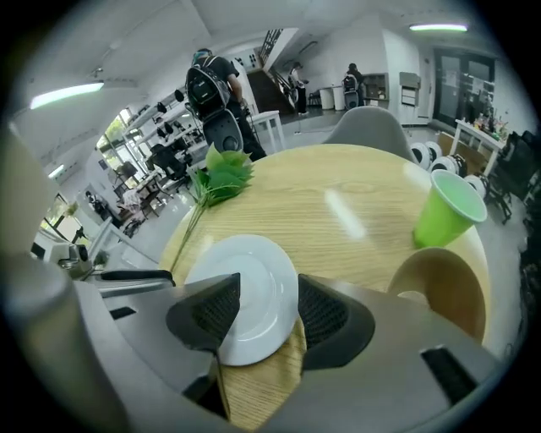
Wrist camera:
Say the depth of the plate at 264,296. Measure in cm. Round it.
Answer: 12cm
Straight-line distance, the point at 234,170 to the point at 311,204? Measure in cm. Round it.
Answer: 17cm
In this picture, how far from the camera is the point at 290,277? Measure in cm. Round it.
Answer: 13cm
How far is the plate at 264,296 located from the point at 290,277? Measure in cm. Round it.
Answer: 4cm
Q: distance between the point at 349,184 and the point at 165,212? Measure in cm. Round it.
Answer: 289cm
How far away does the point at 311,204 sit from the point where this was shot? Measure in cm. Round it.
Answer: 20cm
Say whether the point at 165,212 is located less than 100cm from the camera that shot this.
Answer: no
In terms of distance to the camera, which is greater: the point at 234,170 or the point at 314,140?
Answer: the point at 314,140
